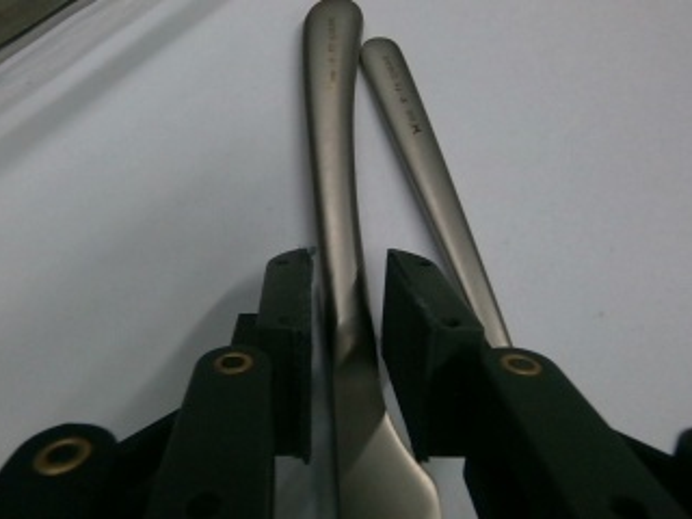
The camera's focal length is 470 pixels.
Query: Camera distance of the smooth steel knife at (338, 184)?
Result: about 125 mm
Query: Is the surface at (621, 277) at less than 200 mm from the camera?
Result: yes
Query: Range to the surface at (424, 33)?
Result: about 156 mm
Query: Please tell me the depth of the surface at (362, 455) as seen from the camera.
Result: about 88 mm
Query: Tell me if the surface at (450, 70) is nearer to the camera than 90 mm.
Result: no
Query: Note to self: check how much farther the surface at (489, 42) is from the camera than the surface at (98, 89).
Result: about 25 mm
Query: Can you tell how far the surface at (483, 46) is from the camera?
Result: about 157 mm
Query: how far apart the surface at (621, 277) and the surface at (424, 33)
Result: about 96 mm
